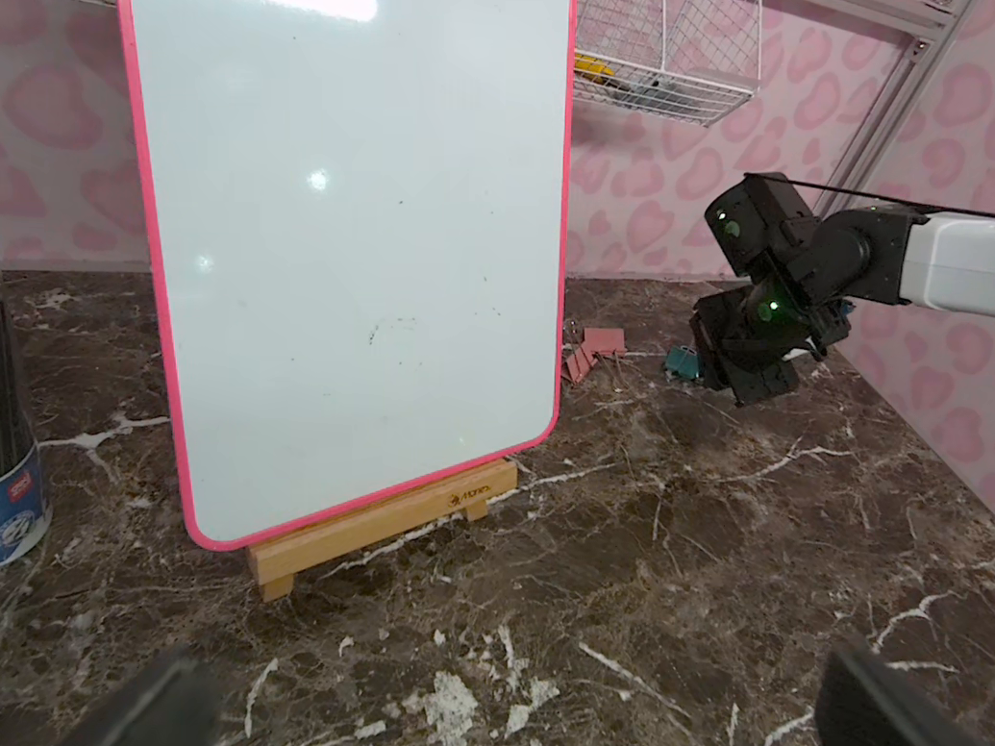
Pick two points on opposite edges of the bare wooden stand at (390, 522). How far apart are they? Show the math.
Physical span ≈ 18.6 cm
Opposite edges: (254, 576), (517, 472)
Apparent span = √((517 - 254)² + (576 - 472)²) = 283 px
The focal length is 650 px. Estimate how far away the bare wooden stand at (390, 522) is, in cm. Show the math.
Distance = focal length × physical span / apparent span = 650 × 18.6 / 283 = 42.7 cm
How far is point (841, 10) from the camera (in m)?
0.716
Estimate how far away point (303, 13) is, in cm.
34.4
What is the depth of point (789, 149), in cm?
87.0
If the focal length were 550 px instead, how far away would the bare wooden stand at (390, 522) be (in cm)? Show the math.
Distance = focal length × physical span / apparent span = 550 × 18.6 / 283 = 36.1 cm
